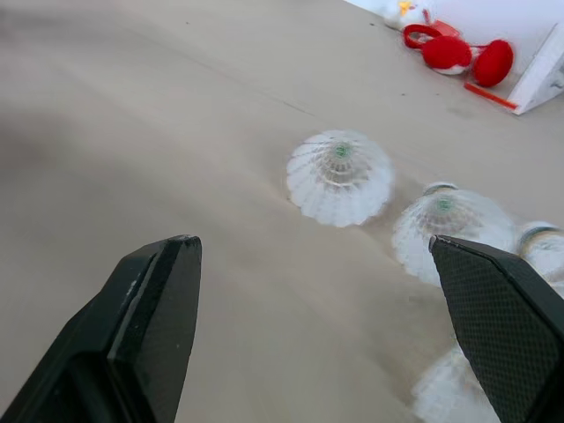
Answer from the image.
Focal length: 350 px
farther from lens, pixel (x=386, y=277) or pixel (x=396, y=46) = pixel (x=396, y=46)
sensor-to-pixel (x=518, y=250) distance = 8.4 inches
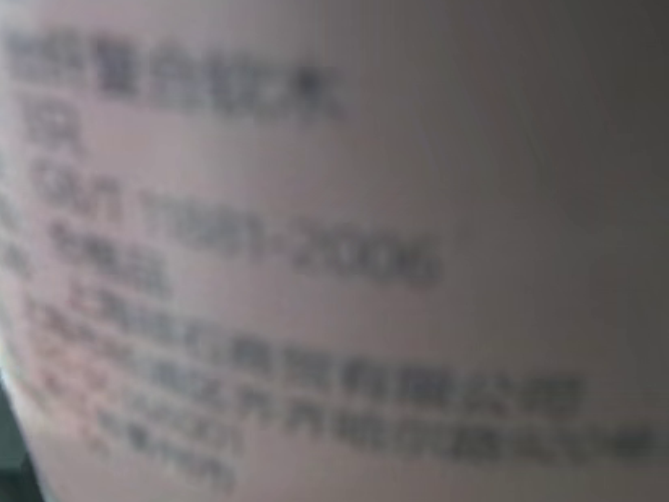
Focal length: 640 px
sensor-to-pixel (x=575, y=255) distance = 1.7 inches
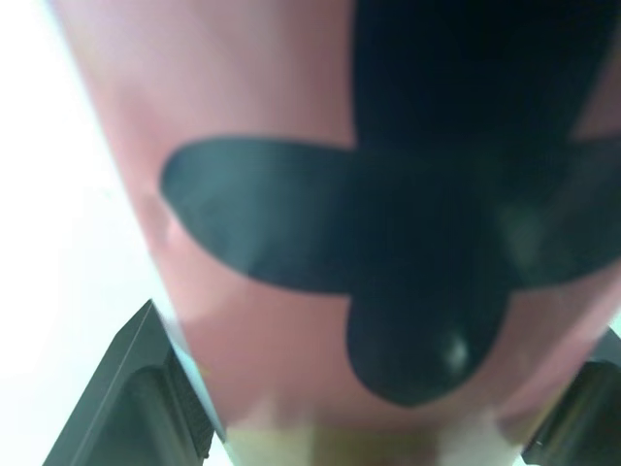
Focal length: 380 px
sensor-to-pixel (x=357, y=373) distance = 2.8 inches
